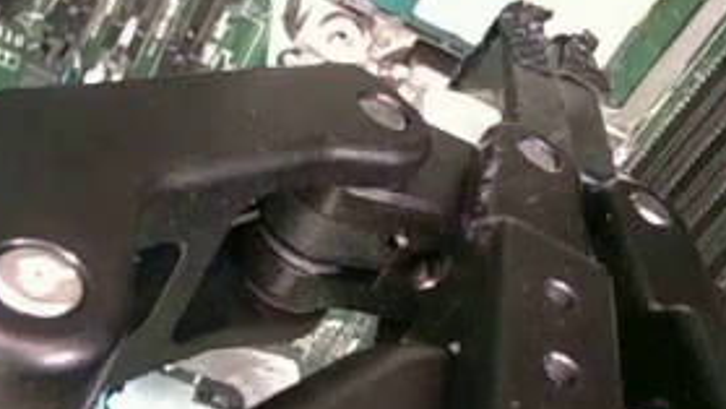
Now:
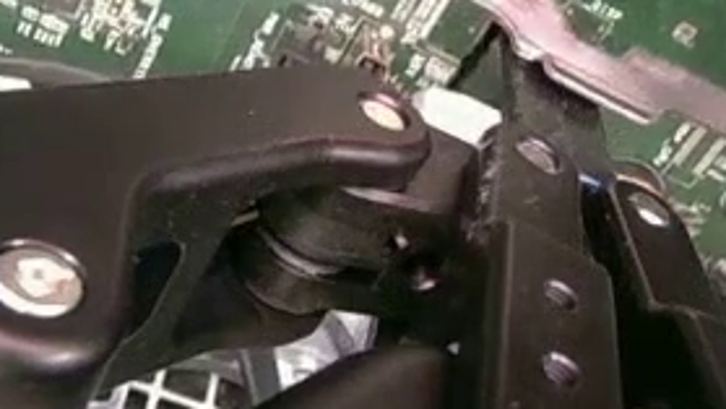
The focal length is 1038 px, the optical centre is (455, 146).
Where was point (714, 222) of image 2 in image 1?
hidden
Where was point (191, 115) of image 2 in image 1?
on the gripper
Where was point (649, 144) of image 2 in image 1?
hidden
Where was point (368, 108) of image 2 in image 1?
on the gripper
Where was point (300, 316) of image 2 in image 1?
on the gripper
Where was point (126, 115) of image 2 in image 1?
on the gripper
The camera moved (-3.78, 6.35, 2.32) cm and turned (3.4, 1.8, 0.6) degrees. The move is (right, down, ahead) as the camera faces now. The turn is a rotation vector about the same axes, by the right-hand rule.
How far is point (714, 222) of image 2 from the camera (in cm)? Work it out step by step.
Match in image 1: hidden, so can't triangulate
Estimated depth ≈ 23.1 cm
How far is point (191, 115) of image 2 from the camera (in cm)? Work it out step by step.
Match in image 1: it moves with the camera, so can't triangulate
Estimated depth ≈ 9.7 cm
